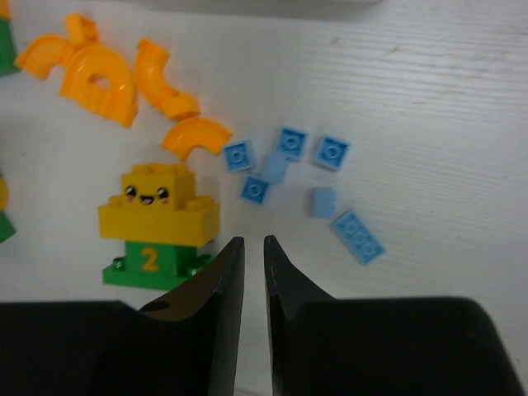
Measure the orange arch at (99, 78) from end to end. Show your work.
Physical span ≈ 4.8 cm
Edge pixels: (67, 63), (136, 97)
Span in the image = sqrt((136 - 67)^2 + (97 - 63)^2) = 77 px
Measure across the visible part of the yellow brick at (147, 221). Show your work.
Physical span ≈ 6.8 cm
Edge pixels: (99, 221), (219, 221)
Span in the image = 219 - 99 = 120 px
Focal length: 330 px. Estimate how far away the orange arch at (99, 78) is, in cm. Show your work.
Depth = focal length * physical span / span in the image = 330 * 4.8 / 77 = 20.6 cm
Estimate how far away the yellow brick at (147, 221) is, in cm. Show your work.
Depth = focal length * physical span / span in the image = 330 * 6.8 / 120 = 18.7 cm
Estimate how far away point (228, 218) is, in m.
0.206
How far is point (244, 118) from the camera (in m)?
0.193
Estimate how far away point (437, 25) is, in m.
0.168
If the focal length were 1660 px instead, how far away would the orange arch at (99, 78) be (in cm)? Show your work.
Depth = focal length * physical span / span in the image = 1660 * 4.8 / 77 = 103.5 cm
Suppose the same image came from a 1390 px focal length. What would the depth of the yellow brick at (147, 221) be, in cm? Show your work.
Depth = focal length * physical span / span in the image = 1390 * 6.8 / 120 = 78.8 cm
